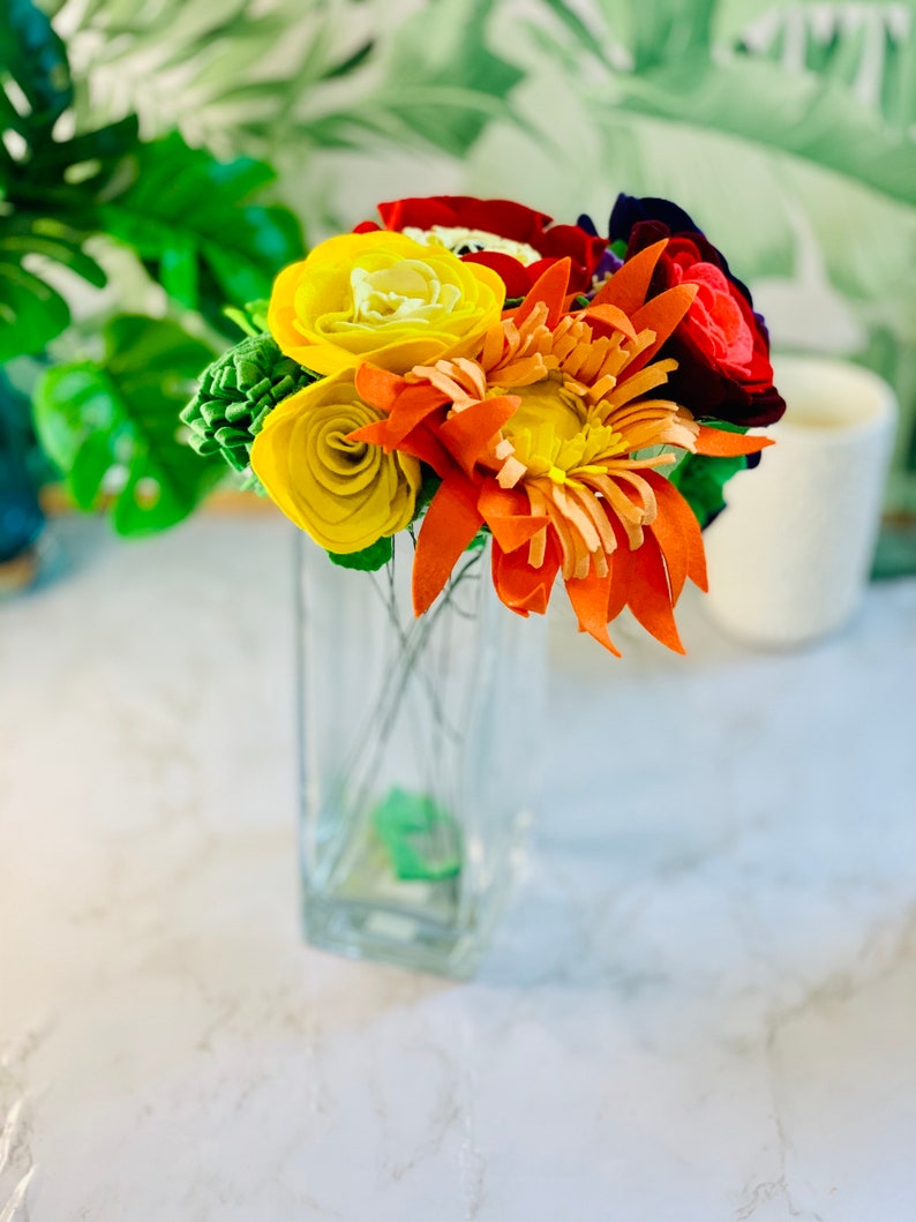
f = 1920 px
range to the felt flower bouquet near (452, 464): 0.625 m
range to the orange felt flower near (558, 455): 0.622 m
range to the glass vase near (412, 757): 0.784 m
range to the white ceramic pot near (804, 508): 0.944 m
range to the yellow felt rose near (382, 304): 0.631 m
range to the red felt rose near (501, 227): 0.698 m
